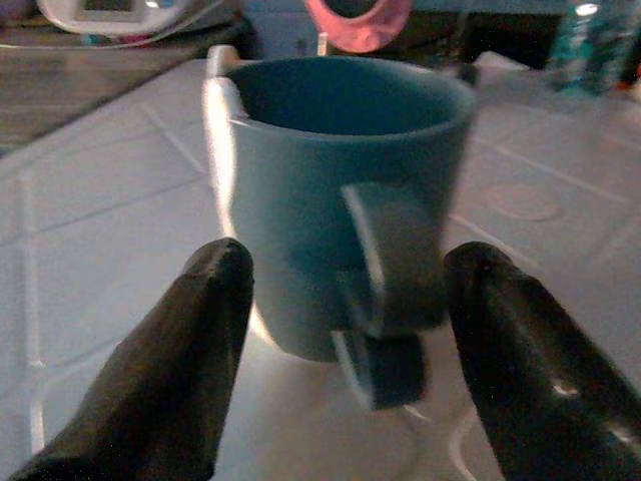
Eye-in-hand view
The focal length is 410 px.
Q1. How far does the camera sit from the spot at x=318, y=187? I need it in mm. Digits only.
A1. 92

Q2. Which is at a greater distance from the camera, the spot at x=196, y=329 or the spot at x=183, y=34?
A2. spot at x=183, y=34

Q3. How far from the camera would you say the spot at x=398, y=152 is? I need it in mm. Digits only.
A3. 88

